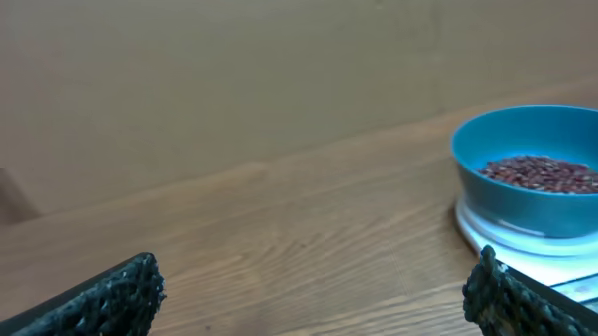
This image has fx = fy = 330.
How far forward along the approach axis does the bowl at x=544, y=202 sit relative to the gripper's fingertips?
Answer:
13.8 cm.
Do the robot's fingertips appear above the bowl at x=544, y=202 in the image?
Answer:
No.
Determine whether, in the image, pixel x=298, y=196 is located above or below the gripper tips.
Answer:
Above.
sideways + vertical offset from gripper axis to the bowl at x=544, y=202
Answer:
Right 17.3 cm, then down 6.9 cm.
